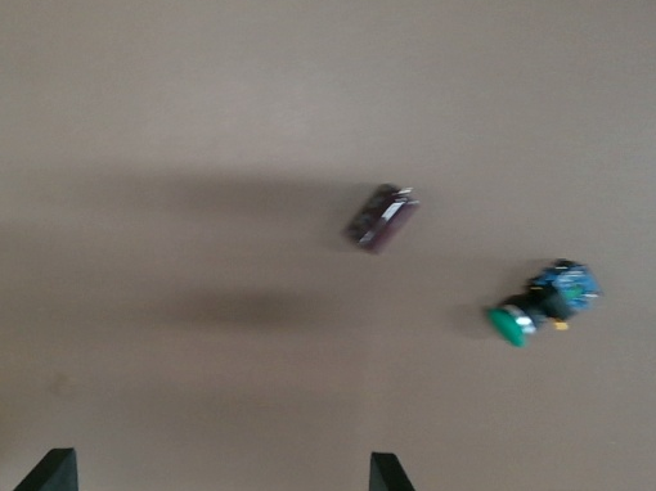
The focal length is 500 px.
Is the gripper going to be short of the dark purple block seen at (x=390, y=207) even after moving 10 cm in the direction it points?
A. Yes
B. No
A
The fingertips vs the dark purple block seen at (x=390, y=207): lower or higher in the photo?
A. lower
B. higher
A
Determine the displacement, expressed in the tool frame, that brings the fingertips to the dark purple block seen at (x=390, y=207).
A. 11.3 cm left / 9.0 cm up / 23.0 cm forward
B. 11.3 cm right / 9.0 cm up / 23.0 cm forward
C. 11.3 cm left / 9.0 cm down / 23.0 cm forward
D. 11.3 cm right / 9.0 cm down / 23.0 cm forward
B
